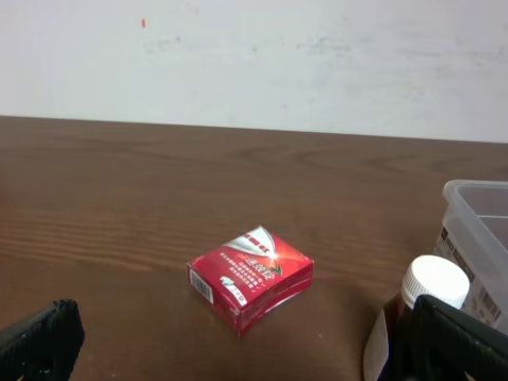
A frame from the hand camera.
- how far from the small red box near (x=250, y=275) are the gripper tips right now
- about 18.8 cm
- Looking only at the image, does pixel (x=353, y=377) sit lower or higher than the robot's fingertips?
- lower
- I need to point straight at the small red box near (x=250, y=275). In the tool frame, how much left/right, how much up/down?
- right: 1.1 cm, down: 11.1 cm
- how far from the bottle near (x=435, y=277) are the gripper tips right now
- about 13.8 cm
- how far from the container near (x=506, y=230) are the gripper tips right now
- about 32.2 cm
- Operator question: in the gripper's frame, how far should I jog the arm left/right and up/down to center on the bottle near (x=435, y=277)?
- right: 10.6 cm, down: 4.9 cm
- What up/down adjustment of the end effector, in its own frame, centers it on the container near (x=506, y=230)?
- down: 9.4 cm
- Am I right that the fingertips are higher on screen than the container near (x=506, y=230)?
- no
